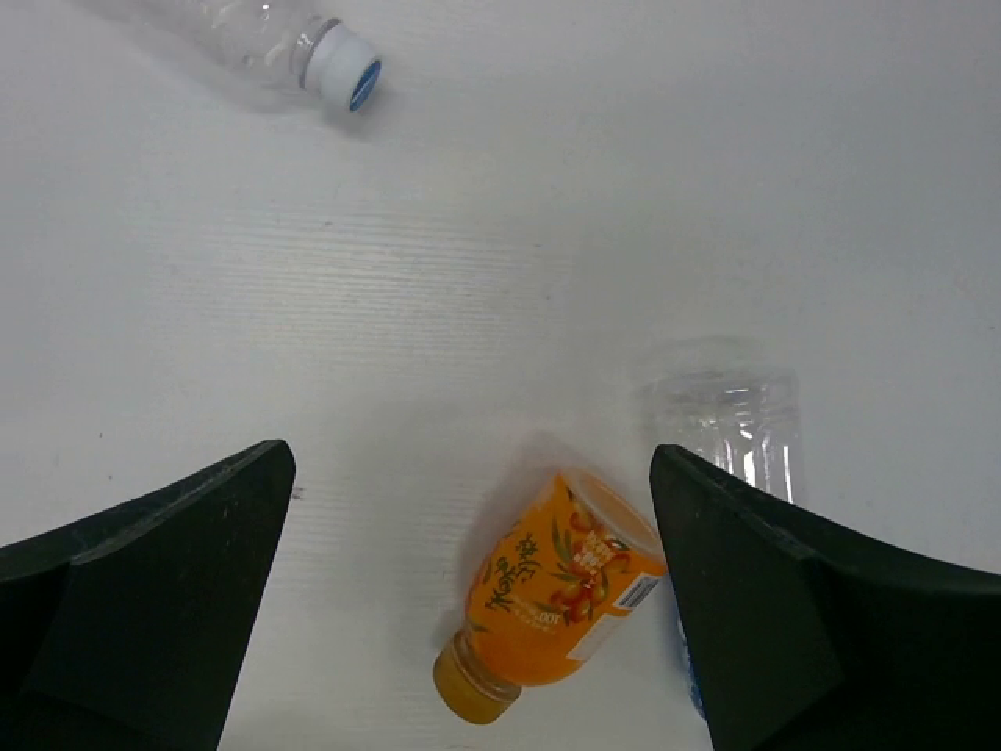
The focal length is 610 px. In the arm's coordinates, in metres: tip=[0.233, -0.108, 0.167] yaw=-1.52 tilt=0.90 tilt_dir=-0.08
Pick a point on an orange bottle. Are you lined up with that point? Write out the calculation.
Orange bottle: pixel (579, 562)
Where the gripper would land, going straight down: (433, 421)
Error right in the image ≈ 0.052 m
Error up in the image ≈ -0.052 m
Image right, in the arm's axes = (cos(yaw), sin(yaw)) = (cos(-1.52), sin(-1.52)) = (0.051, -0.999)
Image up, in the arm's axes = (-sin(yaw), cos(yaw)) = (0.999, 0.051)
Move = error right × image right + error up × image up = 0.052 × (0.051, -0.999) + (-0.052) × (0.999, 0.051) = (-0.049, -0.055) m
Target = tip + move = (0.233, -0.108) + (-0.049, -0.055) = (0.184, -0.163) m
Length of the move = √((-0.049)² + (-0.055)²) = 0.074 m
Lined up (within 0.02 m)? 0.074 ≥ 0.02, so no
